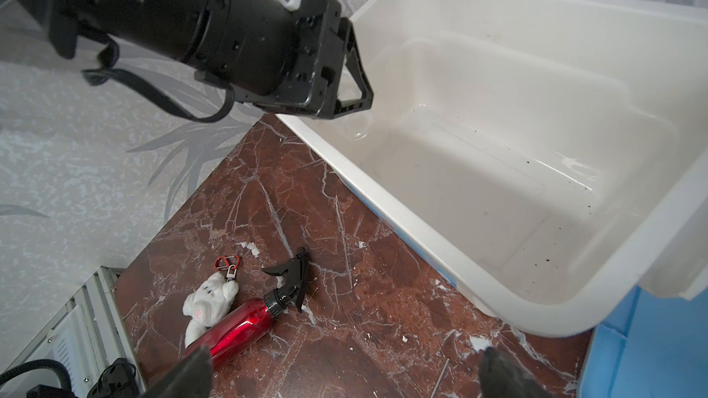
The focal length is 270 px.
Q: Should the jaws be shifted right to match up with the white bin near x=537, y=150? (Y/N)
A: Y
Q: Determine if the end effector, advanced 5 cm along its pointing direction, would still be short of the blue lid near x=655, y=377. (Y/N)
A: Y
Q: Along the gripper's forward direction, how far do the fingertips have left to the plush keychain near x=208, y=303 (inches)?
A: Approx. 8.3 in.
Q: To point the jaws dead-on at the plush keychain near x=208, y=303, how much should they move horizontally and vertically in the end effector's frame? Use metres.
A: Move 0.180 m to the left and 0.190 m down.
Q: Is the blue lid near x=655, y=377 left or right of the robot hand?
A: The answer is right.
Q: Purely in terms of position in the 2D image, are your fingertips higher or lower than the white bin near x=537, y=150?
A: In the 2D image, the fingertips appear lower than the white bin near x=537, y=150.
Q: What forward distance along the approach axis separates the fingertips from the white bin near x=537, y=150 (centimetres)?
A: That'd be 25.5 cm.
